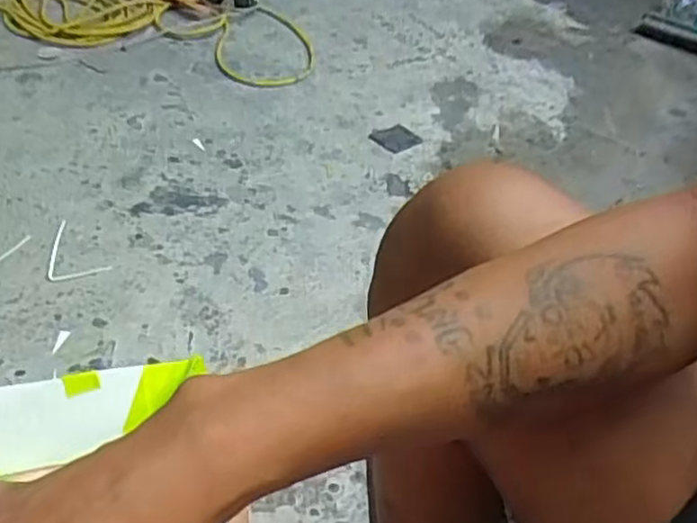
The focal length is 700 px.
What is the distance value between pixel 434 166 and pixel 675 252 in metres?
1.04

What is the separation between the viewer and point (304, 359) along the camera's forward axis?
0.900 ft

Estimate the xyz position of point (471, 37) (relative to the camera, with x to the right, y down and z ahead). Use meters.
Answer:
(0.286, -0.529, 1.776)

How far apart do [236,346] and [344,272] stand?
0.726 ft

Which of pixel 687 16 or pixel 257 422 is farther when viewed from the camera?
pixel 687 16

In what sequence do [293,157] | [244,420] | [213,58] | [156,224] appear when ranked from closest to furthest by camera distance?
[244,420] → [156,224] → [293,157] → [213,58]

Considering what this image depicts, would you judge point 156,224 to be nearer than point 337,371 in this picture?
No

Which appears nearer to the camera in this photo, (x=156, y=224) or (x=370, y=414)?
(x=370, y=414)

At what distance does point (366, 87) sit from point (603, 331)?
4.170ft

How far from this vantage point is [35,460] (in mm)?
336

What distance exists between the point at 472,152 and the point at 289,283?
54.3cm

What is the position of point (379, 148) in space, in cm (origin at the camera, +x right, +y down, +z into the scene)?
(5.0, -19.9, 130.6)

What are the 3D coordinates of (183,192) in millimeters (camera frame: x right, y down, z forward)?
(-275, -112, 1151)

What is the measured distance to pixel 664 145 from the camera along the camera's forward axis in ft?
4.81

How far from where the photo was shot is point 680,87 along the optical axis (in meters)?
1.67

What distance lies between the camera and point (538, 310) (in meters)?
0.29

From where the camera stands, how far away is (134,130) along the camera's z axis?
4.226 ft

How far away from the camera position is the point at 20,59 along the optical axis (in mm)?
1434

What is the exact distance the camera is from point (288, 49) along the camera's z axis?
158.3 centimetres

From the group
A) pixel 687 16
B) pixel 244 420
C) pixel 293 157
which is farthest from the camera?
pixel 687 16

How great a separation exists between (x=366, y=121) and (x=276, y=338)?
0.59m

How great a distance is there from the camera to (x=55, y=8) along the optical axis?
64.01 inches

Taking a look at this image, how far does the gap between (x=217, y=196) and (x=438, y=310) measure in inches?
35.88
